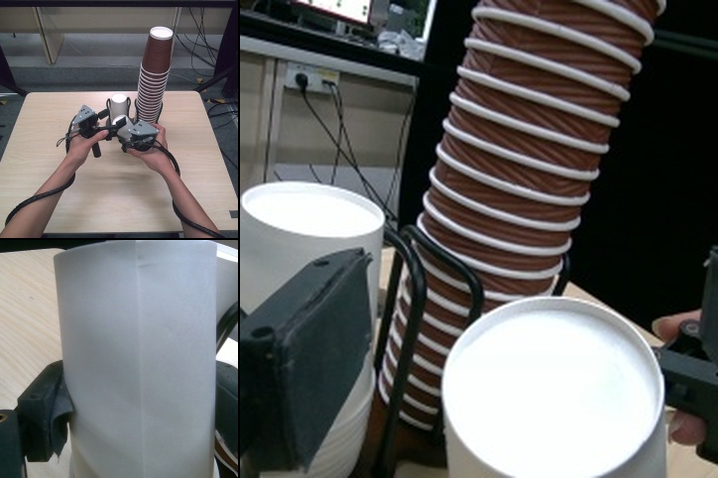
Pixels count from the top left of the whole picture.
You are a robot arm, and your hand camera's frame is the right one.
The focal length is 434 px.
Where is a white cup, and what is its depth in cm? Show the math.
Location: (555, 397)
Opposite edges: (442, 387), (663, 387)
Size in the image = 663 − 442 = 221 px
Physical size ≈ 5.2 cm
Depth = focal length × physical size / size in the image = 434 × 5.2 / 221 = 10.2 cm
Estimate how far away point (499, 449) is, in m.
0.092
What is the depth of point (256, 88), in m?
1.332
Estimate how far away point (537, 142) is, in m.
0.197
